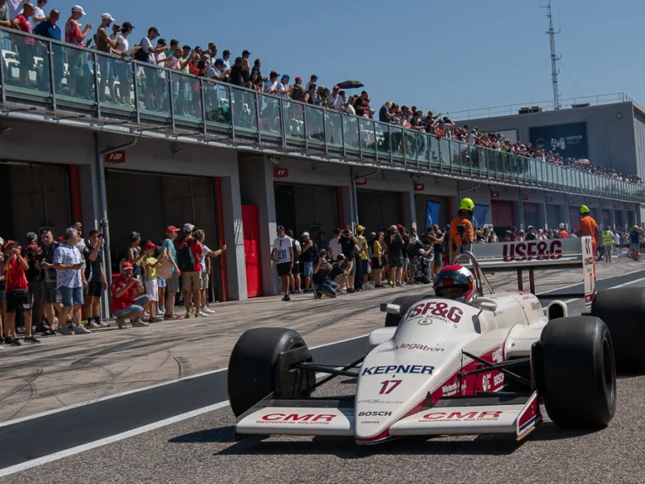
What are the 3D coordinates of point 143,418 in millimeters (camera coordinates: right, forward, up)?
(-1536, 7623, -1517)

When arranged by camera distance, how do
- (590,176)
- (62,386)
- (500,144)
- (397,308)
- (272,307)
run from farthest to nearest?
(590,176), (500,144), (272,307), (62,386), (397,308)

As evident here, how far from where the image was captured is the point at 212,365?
11131 millimetres

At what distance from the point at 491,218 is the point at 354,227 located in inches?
623

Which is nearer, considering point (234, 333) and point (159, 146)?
point (234, 333)

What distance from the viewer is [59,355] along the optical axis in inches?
505

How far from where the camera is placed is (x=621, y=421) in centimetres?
612

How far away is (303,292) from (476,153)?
16186 mm

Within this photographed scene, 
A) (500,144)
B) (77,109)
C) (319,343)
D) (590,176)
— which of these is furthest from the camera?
(590,176)

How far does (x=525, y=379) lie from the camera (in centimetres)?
624

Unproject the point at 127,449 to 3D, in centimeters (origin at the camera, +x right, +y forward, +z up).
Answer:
(-139, 636, -148)

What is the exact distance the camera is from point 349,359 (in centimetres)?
1061

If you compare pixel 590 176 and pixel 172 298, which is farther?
pixel 590 176

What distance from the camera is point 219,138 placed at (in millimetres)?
21657

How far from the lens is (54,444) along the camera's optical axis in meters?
6.74

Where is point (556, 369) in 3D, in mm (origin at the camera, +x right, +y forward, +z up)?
(1560, 5800, -849)

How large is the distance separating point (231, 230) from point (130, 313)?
8008mm

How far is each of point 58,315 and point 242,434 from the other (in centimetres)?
1093

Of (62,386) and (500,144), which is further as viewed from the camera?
(500,144)

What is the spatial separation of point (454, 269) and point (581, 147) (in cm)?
7285

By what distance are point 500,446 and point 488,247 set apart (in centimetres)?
489

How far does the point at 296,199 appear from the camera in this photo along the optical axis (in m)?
31.3

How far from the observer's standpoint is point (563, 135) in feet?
248
